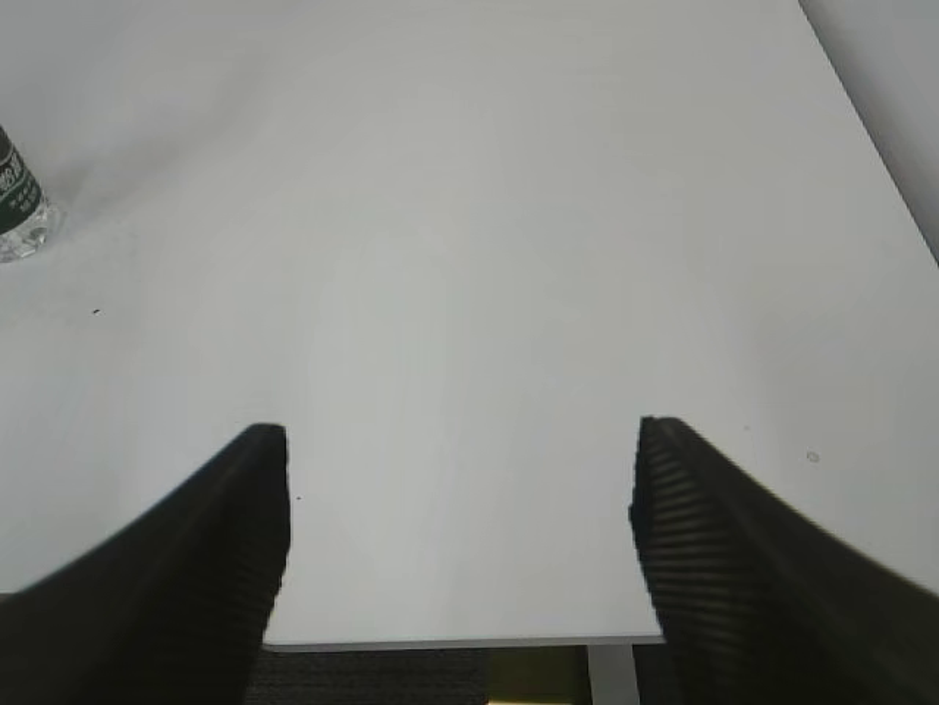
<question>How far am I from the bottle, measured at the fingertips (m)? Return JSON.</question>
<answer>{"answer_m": 0.40}</answer>
